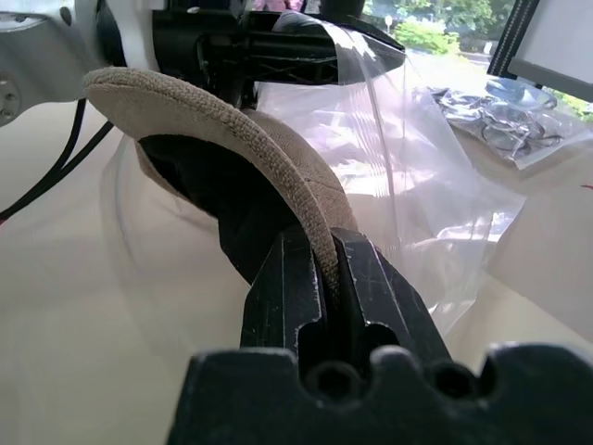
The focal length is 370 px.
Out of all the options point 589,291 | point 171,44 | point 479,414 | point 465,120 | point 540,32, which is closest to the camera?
point 479,414

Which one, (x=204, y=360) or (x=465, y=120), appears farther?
(x=465, y=120)

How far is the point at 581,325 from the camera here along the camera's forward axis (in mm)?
277

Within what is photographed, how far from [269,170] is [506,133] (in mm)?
474

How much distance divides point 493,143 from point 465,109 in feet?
0.234

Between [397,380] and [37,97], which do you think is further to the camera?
[37,97]

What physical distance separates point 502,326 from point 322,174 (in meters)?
0.227

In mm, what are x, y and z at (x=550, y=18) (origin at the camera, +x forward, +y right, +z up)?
(707, 507, 396)

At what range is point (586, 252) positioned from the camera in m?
0.337

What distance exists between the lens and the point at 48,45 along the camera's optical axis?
17.0cm

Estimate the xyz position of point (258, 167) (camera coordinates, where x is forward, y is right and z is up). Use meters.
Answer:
(0.089, -0.008, 0.013)

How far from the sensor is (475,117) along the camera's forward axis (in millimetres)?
484

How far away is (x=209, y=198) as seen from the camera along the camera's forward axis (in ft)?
0.457

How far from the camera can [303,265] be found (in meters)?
0.076

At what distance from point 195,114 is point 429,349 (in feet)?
0.249

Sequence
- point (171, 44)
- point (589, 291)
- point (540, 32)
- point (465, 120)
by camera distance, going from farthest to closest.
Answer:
1. point (540, 32)
2. point (465, 120)
3. point (589, 291)
4. point (171, 44)

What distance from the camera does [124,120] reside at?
124 mm

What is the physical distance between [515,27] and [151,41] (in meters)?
0.846

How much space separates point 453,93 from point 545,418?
21.84 inches

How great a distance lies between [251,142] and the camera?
0.087 metres

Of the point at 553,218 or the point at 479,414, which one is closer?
the point at 479,414

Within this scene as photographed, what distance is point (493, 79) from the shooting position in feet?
1.820

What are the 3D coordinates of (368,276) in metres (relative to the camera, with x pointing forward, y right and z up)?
(0.072, 0.015, -0.011)
